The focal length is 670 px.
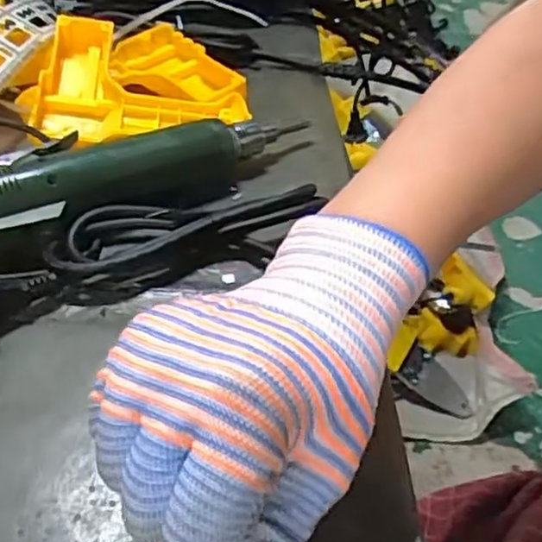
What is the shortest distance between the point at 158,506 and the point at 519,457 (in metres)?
1.160

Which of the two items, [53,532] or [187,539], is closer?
[187,539]

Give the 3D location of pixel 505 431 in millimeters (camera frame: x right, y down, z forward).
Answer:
(408, 282, 1241)

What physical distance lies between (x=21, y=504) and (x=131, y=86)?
34.4cm

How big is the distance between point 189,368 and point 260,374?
22 millimetres

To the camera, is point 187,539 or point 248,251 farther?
point 248,251

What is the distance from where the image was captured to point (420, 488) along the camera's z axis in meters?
1.191

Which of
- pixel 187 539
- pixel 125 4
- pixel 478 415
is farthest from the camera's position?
pixel 478 415

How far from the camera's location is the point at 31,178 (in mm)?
373

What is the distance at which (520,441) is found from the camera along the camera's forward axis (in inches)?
48.88

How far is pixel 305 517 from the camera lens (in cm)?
20.5

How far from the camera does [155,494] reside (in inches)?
7.36

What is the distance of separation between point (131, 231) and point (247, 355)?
0.742 feet

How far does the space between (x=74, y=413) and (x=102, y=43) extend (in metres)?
0.315

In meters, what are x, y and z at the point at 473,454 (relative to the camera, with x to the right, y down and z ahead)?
(0.346, 0.318, 1.214)

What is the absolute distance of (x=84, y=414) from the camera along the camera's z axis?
31.0cm

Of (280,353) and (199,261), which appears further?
(199,261)

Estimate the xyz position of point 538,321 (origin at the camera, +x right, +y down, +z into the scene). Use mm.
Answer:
(533, 102, 1427)

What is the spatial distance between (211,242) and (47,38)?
0.782 ft

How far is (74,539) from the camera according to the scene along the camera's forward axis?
10.49 inches

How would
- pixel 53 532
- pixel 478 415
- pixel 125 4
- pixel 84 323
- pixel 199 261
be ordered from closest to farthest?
pixel 53 532, pixel 84 323, pixel 199 261, pixel 125 4, pixel 478 415

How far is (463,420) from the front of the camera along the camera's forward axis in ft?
4.054

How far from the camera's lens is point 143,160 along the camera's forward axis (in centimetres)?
40.5
